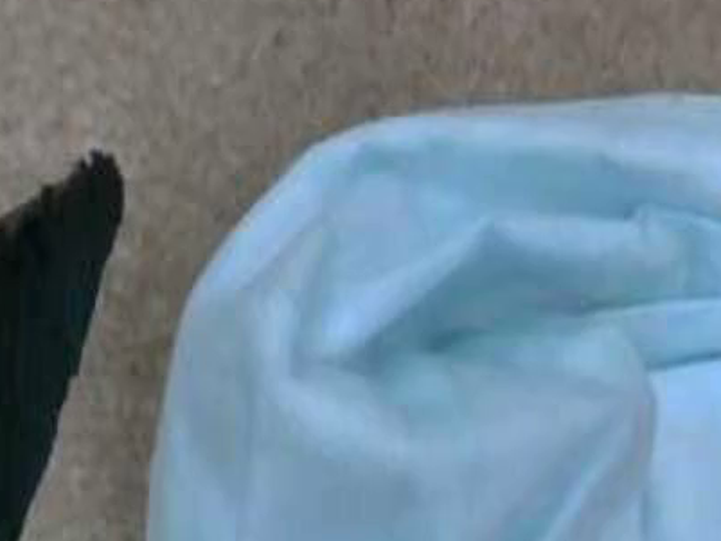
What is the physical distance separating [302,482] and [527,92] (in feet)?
0.250

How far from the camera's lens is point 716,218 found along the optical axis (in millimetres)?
144

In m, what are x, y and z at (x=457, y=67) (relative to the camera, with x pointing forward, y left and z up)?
(0.160, -0.018, 0.028)

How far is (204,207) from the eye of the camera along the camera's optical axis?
0.160 metres

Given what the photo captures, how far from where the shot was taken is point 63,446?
0.523ft

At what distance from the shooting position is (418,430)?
0.367ft

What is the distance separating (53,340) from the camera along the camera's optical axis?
0.105m

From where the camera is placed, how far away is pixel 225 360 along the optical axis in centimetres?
11.8

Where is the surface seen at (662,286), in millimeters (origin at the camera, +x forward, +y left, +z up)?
(146, -51, -2)

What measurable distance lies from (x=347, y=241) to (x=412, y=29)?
0.147 feet

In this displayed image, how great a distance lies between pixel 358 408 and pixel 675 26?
90 mm

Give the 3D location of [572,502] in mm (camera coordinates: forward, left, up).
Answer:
(124, -30, -24)

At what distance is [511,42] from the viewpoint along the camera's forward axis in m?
0.160

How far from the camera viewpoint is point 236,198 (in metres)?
0.160

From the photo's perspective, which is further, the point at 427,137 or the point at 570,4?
the point at 570,4

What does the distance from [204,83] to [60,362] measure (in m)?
0.063

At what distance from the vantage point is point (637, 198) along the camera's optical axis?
0.465ft

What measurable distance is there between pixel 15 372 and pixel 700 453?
0.111m

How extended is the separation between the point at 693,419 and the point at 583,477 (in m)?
0.039
